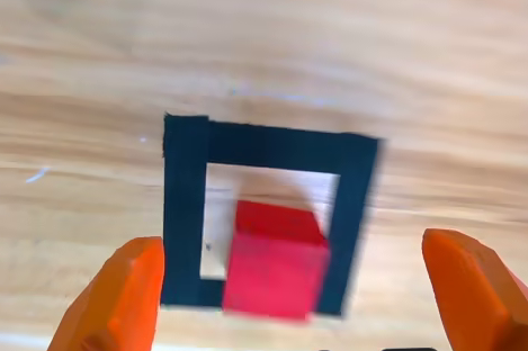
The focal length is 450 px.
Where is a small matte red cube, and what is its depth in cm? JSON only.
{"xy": [280, 249], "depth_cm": 18.5}
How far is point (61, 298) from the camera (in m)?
0.236
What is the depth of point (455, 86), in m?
0.201
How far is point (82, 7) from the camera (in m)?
0.181
